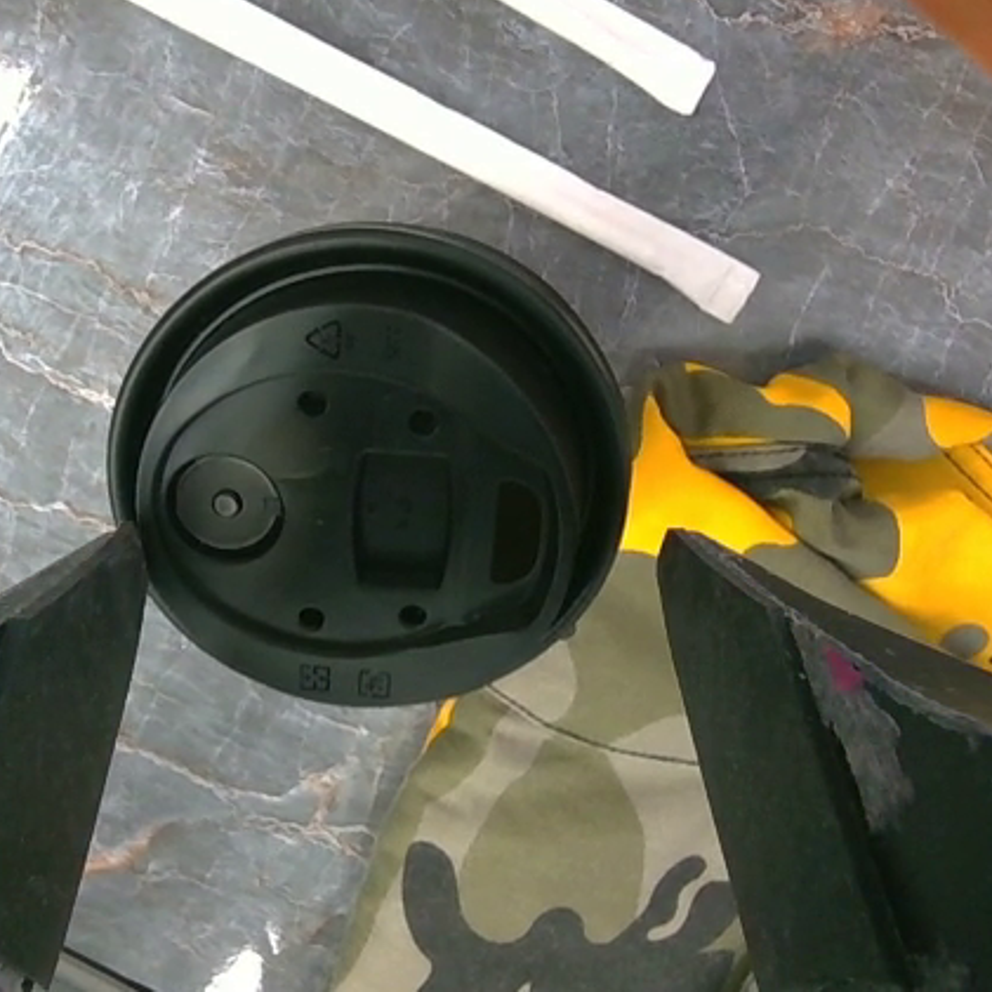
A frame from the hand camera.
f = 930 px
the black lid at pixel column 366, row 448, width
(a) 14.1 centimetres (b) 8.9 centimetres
b
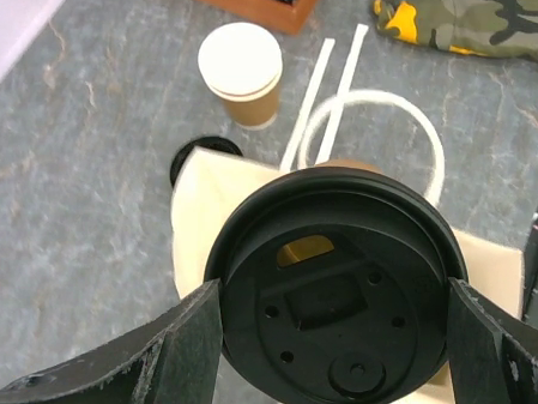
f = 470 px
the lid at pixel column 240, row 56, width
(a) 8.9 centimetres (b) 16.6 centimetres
a
